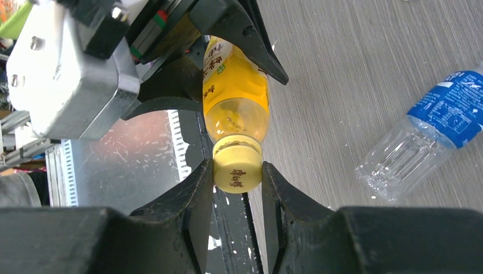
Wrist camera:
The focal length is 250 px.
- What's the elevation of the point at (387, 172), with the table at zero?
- 2 in
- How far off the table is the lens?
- 15 in
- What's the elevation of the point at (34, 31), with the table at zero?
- 14 in
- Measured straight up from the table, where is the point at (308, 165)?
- 0 in
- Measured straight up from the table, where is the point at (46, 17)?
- 14 in
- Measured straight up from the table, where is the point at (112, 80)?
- 13 in
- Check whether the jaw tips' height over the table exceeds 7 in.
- Yes
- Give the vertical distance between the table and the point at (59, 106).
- 13 in
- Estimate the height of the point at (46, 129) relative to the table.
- 13 in
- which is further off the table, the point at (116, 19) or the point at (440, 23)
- The point at (116, 19)
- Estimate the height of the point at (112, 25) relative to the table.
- 13 in
